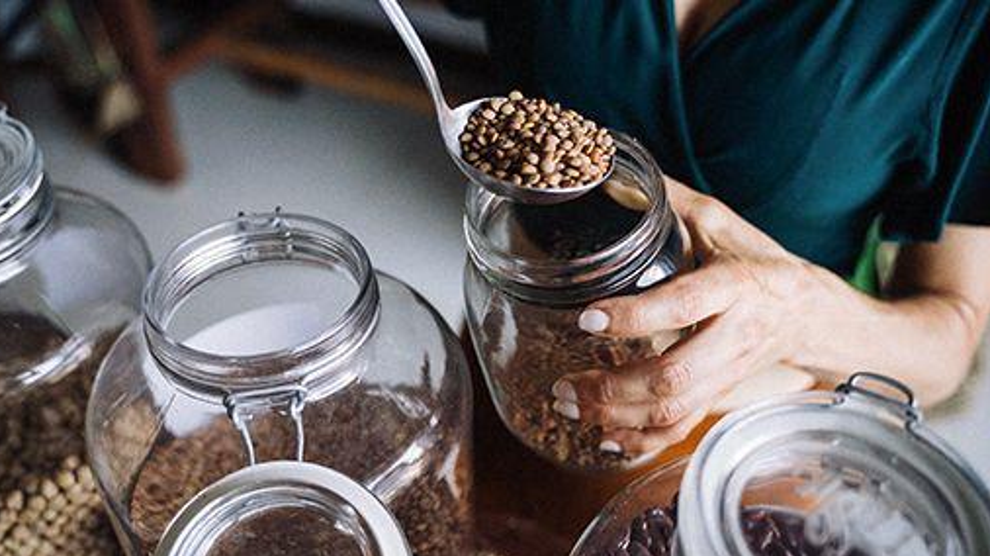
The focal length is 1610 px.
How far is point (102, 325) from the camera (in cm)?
72.8
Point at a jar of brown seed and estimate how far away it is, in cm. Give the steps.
Location: (284, 386)
Opposite edges: (112, 351), (468, 421)
Size in pixels = sqrt((468 - 112)**2 + (421 - 351)**2) = 363 px
Real size ~ 14.8 cm
Distance from the camera = focal length * real size / size in pixels = 1610 * 14.8 / 363 = 65.6 cm
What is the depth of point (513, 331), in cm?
69.2
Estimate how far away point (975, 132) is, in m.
0.864
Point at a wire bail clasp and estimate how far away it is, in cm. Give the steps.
Location: (887, 400)
Opposite edges: (848, 378), (922, 414)
Size in pixels = sqrt((922 - 848)**2 + (414 - 378)**2) = 82 px
Real size ~ 2.9 cm
Distance from the camera = focal length * real size / size in pixels = 1610 * 2.9 / 82 = 56.9 cm
